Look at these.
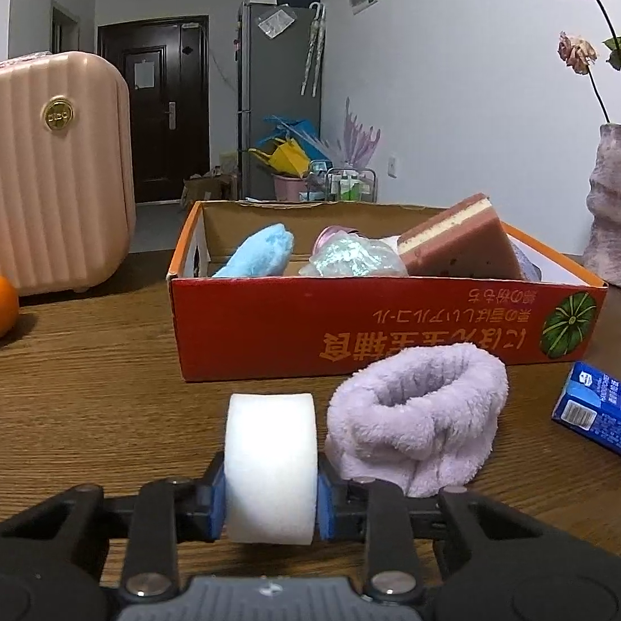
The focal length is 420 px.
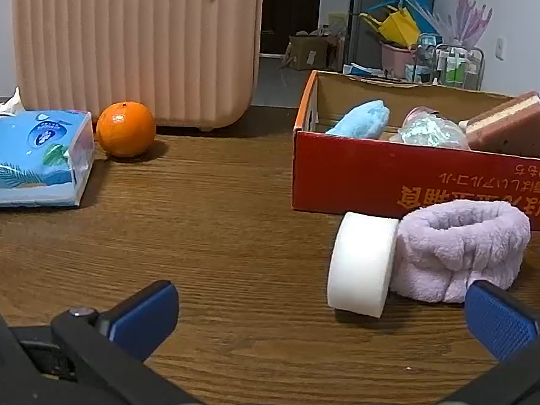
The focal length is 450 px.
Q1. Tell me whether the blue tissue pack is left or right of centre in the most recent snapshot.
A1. left

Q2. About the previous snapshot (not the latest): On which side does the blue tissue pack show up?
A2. right

